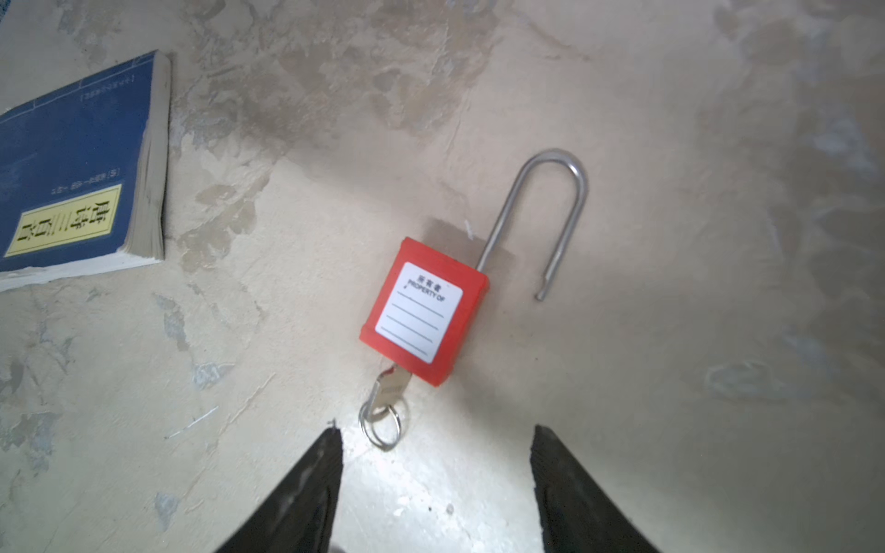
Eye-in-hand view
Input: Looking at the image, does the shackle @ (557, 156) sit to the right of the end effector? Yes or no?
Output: Yes.
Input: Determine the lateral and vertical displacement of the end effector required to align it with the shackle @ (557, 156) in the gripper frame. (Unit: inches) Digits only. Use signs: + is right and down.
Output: (2.2, -2.7)
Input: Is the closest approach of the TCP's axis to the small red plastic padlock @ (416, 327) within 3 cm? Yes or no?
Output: Yes.
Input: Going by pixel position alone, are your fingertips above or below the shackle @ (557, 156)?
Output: Below.
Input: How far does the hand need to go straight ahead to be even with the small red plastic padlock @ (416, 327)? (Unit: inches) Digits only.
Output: 1.6
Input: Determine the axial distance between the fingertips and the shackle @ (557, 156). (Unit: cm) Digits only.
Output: 8.2
